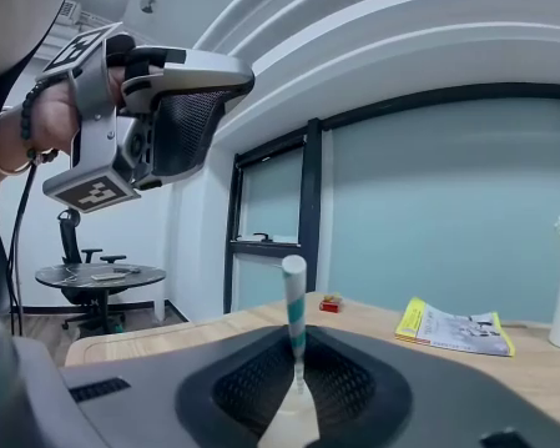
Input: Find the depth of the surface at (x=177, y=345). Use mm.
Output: about 288 millimeters
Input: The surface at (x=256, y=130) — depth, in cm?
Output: about 135.1 centimeters
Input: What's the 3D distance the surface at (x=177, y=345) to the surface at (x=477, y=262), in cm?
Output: about 105.0 centimeters
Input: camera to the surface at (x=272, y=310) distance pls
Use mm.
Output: about 497 millimeters
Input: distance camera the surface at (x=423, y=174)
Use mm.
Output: about 741 millimeters
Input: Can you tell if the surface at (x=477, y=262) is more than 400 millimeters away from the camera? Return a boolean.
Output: true
